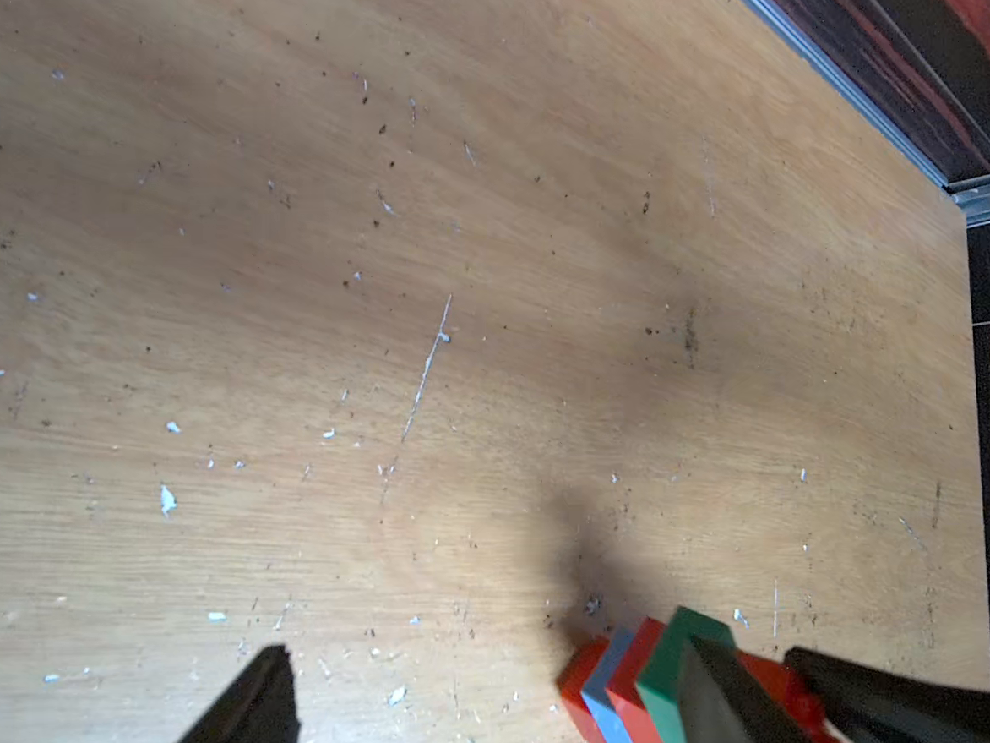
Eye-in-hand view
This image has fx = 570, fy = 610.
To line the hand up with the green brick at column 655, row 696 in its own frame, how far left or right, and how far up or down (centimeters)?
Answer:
Right 5.6cm; down 8.4cm.
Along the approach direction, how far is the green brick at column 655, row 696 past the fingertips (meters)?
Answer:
0.051m.
